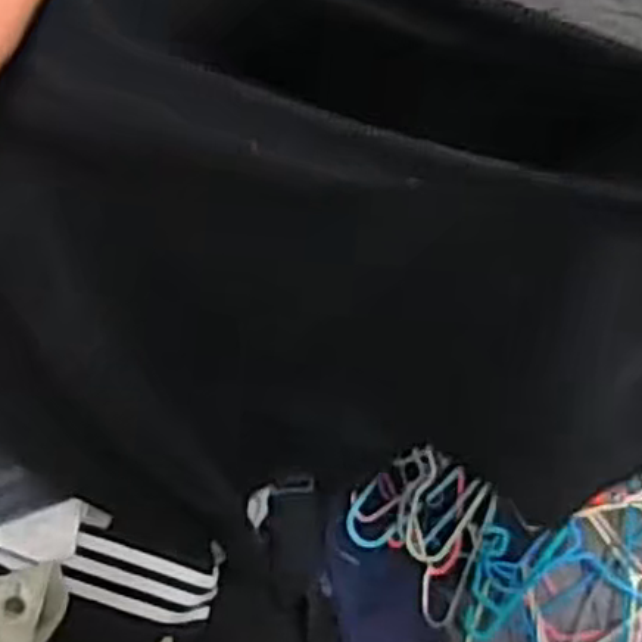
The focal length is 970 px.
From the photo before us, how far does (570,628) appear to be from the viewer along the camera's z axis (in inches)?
41.50

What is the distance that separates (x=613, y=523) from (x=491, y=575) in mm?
156

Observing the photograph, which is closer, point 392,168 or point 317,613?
point 392,168

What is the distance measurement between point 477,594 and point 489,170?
79.9 cm

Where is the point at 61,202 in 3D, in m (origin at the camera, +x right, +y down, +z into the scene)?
(-0.093, -0.042, 0.341)

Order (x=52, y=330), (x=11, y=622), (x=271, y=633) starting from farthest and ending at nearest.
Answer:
(x=271, y=633), (x=11, y=622), (x=52, y=330)

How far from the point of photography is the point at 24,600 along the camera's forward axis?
0.781 metres

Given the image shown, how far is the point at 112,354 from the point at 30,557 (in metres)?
0.448

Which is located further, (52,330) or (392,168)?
(52,330)

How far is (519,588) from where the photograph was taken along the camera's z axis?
1.052 meters

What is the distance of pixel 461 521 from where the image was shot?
1.042 metres

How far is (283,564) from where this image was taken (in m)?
0.981

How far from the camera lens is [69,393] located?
46.0 cm

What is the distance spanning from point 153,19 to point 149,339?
179 mm

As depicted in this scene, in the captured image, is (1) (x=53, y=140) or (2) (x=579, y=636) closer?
(1) (x=53, y=140)

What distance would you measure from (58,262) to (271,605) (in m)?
0.669

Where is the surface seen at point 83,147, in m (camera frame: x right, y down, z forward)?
(-0.078, -0.057, 0.312)

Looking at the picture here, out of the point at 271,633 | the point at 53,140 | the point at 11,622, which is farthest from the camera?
the point at 271,633

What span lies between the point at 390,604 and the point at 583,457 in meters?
0.601

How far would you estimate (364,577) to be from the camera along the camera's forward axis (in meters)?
1.019

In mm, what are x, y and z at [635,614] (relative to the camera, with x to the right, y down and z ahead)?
(329, 308, 1059)

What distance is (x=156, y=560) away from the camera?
0.873 meters

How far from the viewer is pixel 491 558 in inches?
41.27
